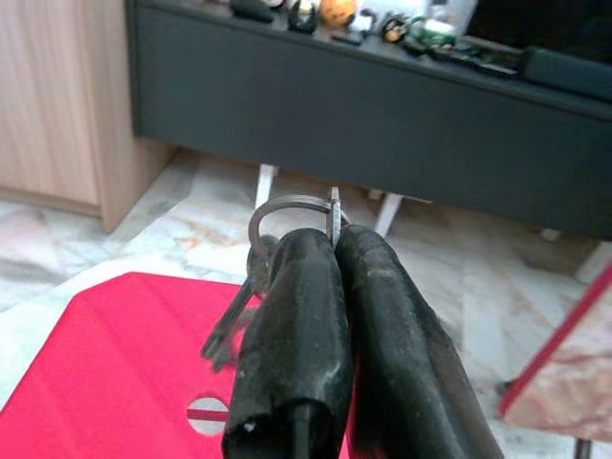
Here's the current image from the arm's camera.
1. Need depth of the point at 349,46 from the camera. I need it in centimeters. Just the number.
87.0
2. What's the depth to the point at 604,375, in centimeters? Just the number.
46.7
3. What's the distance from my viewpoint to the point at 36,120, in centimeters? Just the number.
82.6
